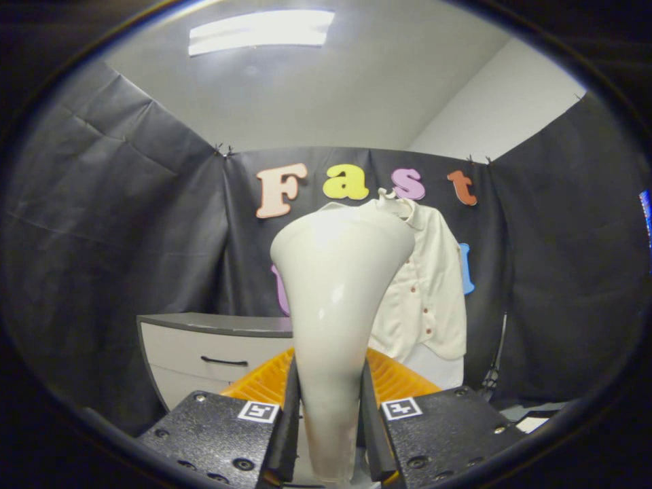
Tell me: the point at (512, 227) or the point at (406, 304), which is nearer the camera? Reply in plain English.
Out of the point at (512, 227) and the point at (406, 304), closest to the camera is the point at (406, 304).
How far off is the point at (172, 287) from whoever took this picture? I need it in cm. Reply in plain English.
Along the camera's viewing axis, the point at (172, 287) is 67.0 cm out.
Distance from camera: which is greater, the point at (351, 338) or the point at (485, 246)? Reply in plain English.
As for the point at (351, 338) and the point at (485, 246), the farther away is the point at (485, 246).
What's farther from the viewpoint: the point at (348, 336) or the point at (432, 162)? Reply in plain English.
Between the point at (432, 162) and the point at (348, 336), the one that lies farther from the camera is the point at (432, 162).
Give an estimate of the distance between the point at (512, 227) and the point at (485, 246). I need it in cm. Reply in plain English.
The distance from the point at (512, 227) to the point at (485, 246) is 23.3 cm.
